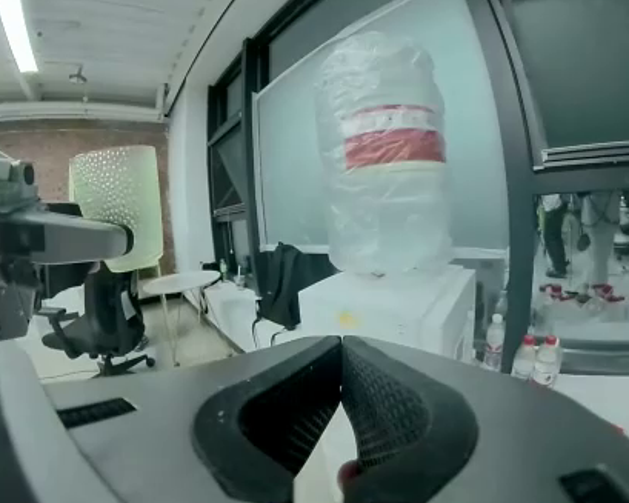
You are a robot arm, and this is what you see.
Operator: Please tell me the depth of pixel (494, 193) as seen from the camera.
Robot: Its depth is about 64.2 centimetres.
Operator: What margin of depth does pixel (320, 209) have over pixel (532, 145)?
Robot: My estimate is 84.7 centimetres.
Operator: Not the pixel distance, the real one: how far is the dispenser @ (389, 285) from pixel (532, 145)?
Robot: Best guess: 64.3 centimetres.
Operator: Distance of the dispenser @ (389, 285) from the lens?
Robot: The depth is 42.7 centimetres.
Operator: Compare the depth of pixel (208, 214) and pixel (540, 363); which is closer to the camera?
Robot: Pixel (540, 363) sits closer.
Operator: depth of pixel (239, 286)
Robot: Around 213.5 centimetres.
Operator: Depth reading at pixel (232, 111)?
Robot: It's roughly 212.6 centimetres from the lens.
